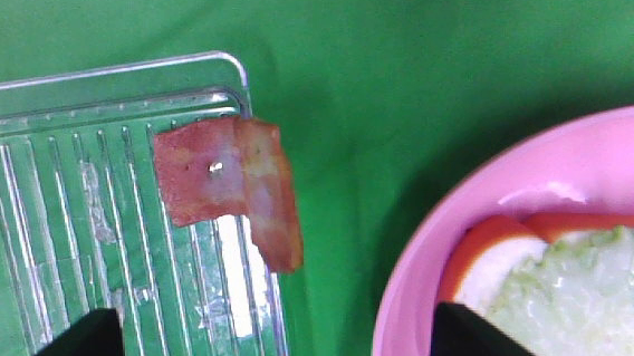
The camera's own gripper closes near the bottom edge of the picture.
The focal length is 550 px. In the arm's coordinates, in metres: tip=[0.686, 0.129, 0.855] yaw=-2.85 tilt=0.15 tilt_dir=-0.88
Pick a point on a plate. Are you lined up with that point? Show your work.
Plate: pixel (575, 167)
Spot straight below the gripper: (280, 279)
Offset right in the image ≈ 0.112 m
Offset up in the image ≈ 0.025 m
Image right, in the arm's axes = (cos(yaw), sin(yaw)) = (cos(-2.85), sin(-2.85)) = (-0.958, -0.287)
Image up, in the arm's axes = (-sin(yaw), cos(yaw)) = (0.287, -0.958)
Move = offset right · image right + offset up · image up = 0.112 · (-0.958, -0.287) + 0.025 · (0.287, -0.958) = (-0.100, -0.056) m
Target = tip + move = (0.686, 0.129) + (-0.100, -0.056) = (0.586, 0.073) m
Length of the move = √((-0.100)² + (-0.056)²) = 0.115 m
Lined up (within 0.02 m)? 0.115 ≥ 0.02, so no
